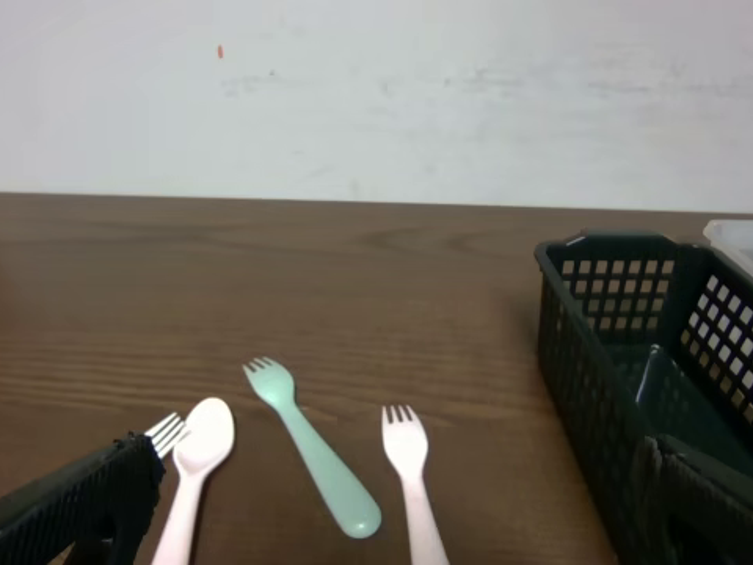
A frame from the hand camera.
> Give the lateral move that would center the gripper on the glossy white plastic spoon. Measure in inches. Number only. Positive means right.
-4.3
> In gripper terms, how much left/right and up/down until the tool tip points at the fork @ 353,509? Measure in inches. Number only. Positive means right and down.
[-0.8, 6.0]
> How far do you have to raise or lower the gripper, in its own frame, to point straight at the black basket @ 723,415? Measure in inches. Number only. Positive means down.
5.7
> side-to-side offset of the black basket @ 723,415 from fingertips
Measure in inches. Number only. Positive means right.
8.3
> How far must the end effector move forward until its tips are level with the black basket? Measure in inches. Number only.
7.1
